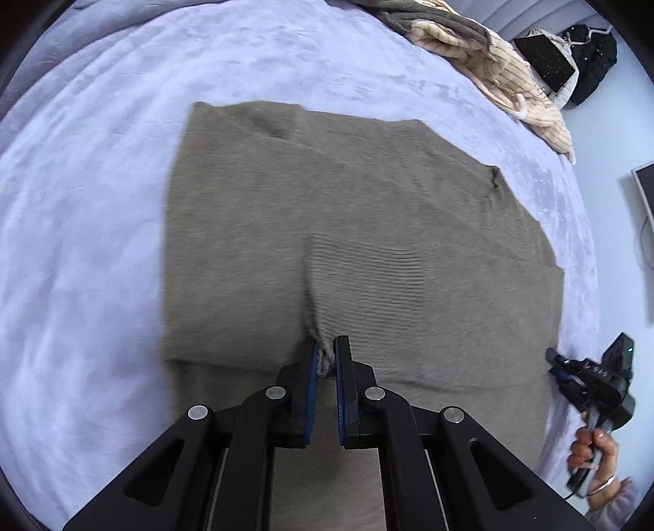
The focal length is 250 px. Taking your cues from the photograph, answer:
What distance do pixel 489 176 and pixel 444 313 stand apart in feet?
0.589

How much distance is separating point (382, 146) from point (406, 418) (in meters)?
0.187

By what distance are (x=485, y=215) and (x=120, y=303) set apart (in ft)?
0.994

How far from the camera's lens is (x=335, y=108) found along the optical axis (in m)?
0.178

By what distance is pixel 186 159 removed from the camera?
130mm

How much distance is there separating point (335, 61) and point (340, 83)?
0.044 m

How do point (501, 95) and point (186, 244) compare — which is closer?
point (186, 244)

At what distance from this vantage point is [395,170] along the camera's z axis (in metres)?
0.179

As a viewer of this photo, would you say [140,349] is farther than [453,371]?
No

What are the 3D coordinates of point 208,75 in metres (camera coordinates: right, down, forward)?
(-0.101, -0.172, 0.145)

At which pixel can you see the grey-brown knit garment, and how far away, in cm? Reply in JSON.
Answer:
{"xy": [348, 228], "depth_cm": 15.6}

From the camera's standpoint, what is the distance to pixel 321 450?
127 mm

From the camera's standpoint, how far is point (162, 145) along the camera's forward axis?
5.01 inches

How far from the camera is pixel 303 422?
0.066 metres

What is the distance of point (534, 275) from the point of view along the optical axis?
0.227 m

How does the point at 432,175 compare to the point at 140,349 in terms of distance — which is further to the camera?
the point at 432,175

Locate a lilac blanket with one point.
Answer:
(82,204)

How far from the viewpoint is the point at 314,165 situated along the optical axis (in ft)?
0.515

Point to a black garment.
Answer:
(592, 61)

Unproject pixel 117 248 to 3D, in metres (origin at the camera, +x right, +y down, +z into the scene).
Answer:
(-0.129, -0.018, 0.116)
